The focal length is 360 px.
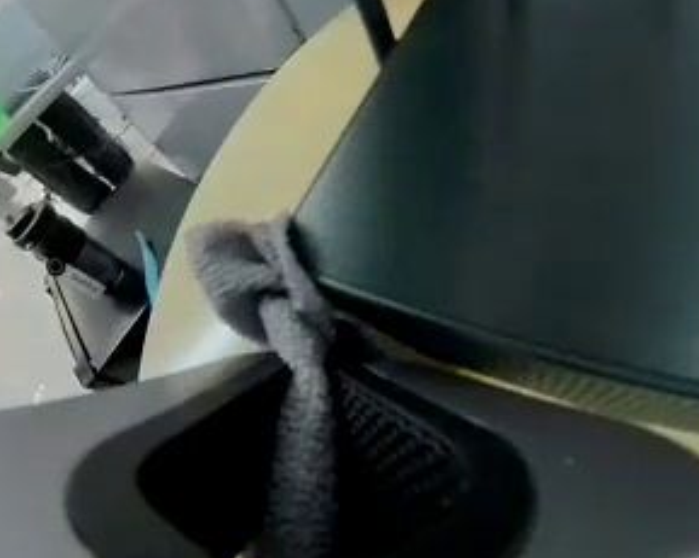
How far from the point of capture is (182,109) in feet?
1.507

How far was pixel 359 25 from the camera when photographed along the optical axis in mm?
231

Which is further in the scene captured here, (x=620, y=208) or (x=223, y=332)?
(x=223, y=332)

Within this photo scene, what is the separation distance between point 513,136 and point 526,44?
4.2 cm

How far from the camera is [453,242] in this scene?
84mm

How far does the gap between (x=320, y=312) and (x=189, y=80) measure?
16.47 inches

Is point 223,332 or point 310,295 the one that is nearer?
point 310,295

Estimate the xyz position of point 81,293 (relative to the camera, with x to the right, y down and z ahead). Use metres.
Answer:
(-0.520, 0.054, 0.619)

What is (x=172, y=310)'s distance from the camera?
0.170 meters

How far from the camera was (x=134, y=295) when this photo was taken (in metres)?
0.555

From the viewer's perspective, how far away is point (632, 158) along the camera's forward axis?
0.237 feet

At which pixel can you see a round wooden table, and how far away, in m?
(240,158), 0.208 m

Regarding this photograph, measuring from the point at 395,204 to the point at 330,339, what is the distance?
0.045 meters

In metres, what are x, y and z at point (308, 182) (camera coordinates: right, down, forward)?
(-0.020, -0.047, 0.174)

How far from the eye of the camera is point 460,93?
0.102 meters

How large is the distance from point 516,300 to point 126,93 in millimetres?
688

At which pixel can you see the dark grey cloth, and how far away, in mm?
[279,317], 110 mm

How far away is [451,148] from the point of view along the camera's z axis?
95 millimetres

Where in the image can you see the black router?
(688, 172)

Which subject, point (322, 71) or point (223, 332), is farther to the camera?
point (322, 71)
